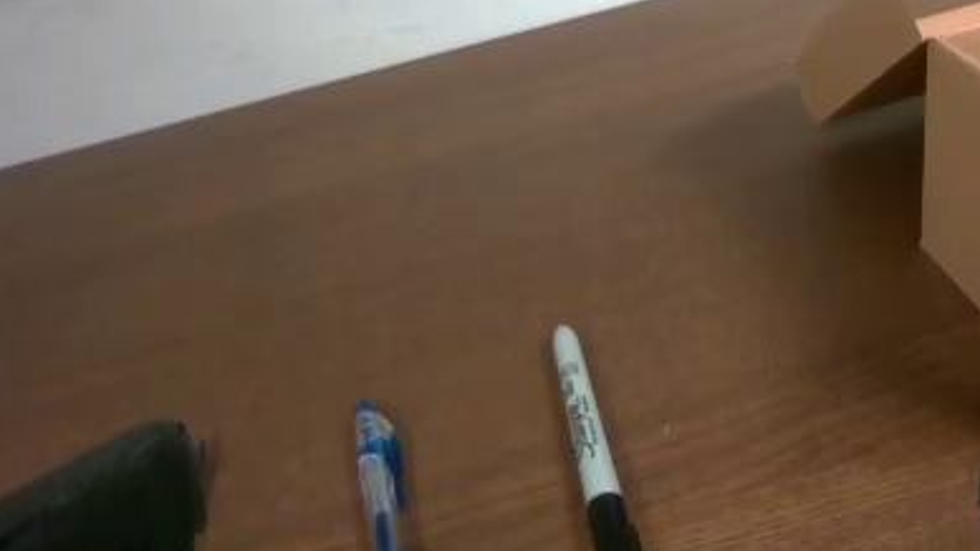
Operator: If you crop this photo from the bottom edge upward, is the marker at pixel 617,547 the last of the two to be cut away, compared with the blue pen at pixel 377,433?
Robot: no
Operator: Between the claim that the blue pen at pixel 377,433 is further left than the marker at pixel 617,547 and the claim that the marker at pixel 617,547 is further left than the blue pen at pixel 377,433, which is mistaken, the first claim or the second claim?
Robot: the second claim
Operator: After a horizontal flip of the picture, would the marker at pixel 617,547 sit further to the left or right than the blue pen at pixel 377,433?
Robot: left
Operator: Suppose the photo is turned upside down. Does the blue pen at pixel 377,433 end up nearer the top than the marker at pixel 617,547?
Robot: no
